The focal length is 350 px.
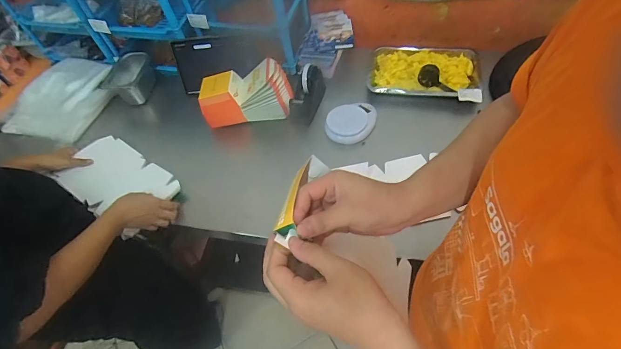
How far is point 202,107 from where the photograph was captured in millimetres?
945

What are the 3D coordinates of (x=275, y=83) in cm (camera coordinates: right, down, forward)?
(-9.0, -23.8, 91.1)

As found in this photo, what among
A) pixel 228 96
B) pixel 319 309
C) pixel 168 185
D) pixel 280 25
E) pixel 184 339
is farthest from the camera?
pixel 184 339

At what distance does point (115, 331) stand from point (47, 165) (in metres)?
0.441

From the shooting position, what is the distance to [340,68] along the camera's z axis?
1089 mm

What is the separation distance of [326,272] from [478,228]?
0.168m

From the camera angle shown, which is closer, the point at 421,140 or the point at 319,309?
the point at 319,309

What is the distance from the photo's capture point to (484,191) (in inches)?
13.92

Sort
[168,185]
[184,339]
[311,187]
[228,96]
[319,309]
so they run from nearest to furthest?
[319,309], [311,187], [168,185], [228,96], [184,339]

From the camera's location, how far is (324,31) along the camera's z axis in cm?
104.4

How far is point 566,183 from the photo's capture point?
0.233 metres

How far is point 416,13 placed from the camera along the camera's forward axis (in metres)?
1.037

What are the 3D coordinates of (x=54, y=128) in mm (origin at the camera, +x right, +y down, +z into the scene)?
(-758, -137, 1034)

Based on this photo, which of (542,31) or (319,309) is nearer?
(319,309)

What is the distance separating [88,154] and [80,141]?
136 mm

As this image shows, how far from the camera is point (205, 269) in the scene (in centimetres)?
144.9

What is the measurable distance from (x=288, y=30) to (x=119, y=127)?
58.9 centimetres

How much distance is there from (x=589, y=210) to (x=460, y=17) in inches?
38.20

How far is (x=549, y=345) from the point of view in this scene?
218 millimetres

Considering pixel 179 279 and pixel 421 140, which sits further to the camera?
pixel 179 279

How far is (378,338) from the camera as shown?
317 millimetres

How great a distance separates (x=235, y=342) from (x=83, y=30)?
1.233 m

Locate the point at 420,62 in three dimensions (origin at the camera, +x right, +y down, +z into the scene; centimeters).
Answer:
(32.2, -32.8, 102.4)
